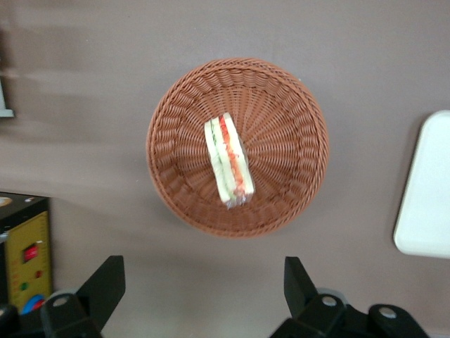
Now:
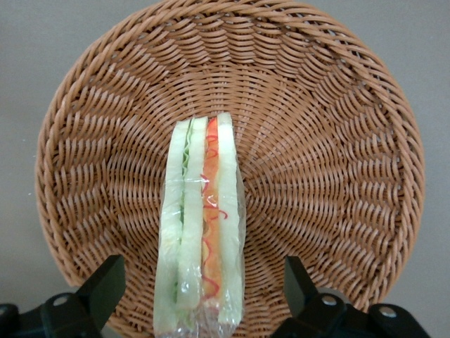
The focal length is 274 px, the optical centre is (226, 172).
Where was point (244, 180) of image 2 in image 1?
[243, 142]
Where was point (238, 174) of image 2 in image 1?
[240, 140]
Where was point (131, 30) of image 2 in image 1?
[177, 89]
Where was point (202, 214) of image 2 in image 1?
[228, 158]
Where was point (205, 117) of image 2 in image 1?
[217, 117]
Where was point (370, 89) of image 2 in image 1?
[287, 85]
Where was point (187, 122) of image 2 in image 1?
[209, 121]
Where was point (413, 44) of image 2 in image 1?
[309, 52]
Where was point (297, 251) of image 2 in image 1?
[281, 172]
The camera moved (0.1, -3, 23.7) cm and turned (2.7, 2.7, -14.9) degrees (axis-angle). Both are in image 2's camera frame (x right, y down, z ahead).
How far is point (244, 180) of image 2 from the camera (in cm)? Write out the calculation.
Same point in image 1: (243, 142)
Lens distortion: small
Corrected for the turn = (243, 142) rotated by (-2.7, -2.7, 14.9) degrees = (236, 159)
Shift in y = 159 - 180 = -21 px
Pixels from centre = 159 - 172 = -13 px
Depth = (focal length * move down - pixels from centre * move ahead) / shift = (274 * (-3) - (-13) * 23.7) / (-21) = (-822 - (-308.1)) / (-21) = -513.9 / (-21) = 24.5 cm
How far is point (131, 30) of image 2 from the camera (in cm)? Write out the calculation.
Same point in image 1: (177, 89)
Lens distortion: small
Corrected for the turn = (177, 89) rotated by (-2.7, -2.7, 14.9) degrees = (186, 91)
Shift in y = 91 - 30 = 61 px
Pixels from centre = 91 - 172 = -81 px
Depth = (focal length * move down - pixels from centre * move ahead) / shift = (274 * (-3) - (-81) * 23.7) / 61 = (-822 - (-1919.7)) / 61 = 1097.7 / 61 = 18.0 cm
